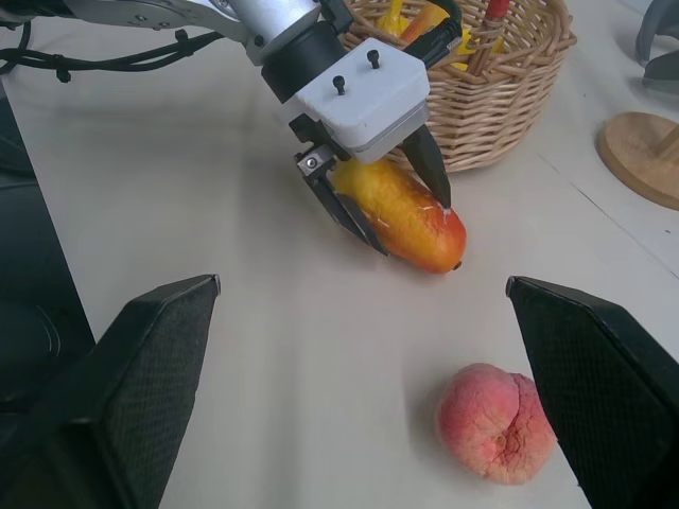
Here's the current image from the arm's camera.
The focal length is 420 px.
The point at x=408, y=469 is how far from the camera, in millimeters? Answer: Approximately 234 mm.
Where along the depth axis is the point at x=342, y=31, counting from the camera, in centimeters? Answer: Approximately 23.4 cm.
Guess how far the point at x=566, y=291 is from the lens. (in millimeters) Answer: Approximately 83 mm.
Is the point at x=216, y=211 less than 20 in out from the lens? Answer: Yes.
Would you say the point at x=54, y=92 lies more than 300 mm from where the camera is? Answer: Yes.
